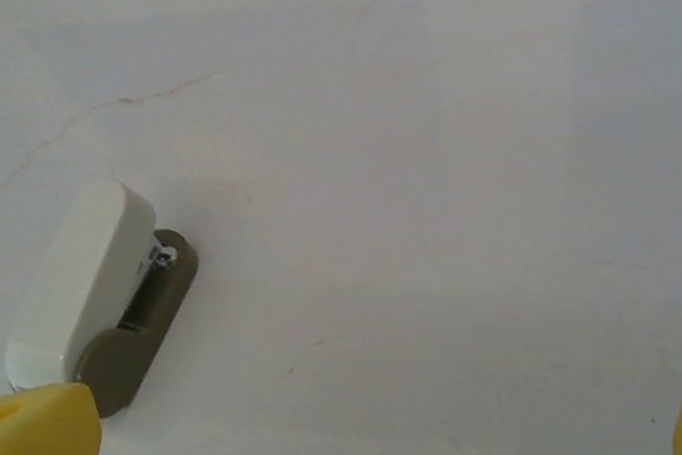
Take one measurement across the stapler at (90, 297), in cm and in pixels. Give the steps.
Physical size ≈ 4.2 cm
Edge pixels: (37, 271), (164, 335)
Size in the image = √((164 − 37)² + (335 − 271)²) = 142 px
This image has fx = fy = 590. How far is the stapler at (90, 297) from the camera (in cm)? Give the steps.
Distance = focal length × physical size / size in the image = 590 × 4.2 / 142 = 17.5 cm
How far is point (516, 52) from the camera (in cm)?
23.6
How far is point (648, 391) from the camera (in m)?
0.149
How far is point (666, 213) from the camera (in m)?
0.179
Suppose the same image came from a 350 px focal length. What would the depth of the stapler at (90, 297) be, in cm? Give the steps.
Distance = focal length × physical size / size in the image = 350 × 4.2 / 142 = 10.4 cm
